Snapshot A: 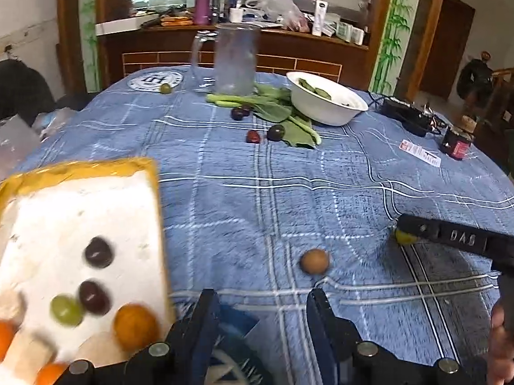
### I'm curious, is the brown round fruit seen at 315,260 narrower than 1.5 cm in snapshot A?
No

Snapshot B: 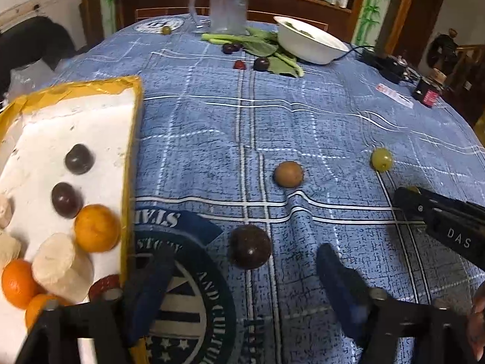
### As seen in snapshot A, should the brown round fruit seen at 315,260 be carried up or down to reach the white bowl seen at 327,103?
up

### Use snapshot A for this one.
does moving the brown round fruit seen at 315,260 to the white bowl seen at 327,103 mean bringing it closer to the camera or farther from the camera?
farther

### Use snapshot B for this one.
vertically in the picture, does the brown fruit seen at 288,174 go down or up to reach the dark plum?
down

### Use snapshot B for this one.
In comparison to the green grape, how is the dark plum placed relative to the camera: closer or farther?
closer

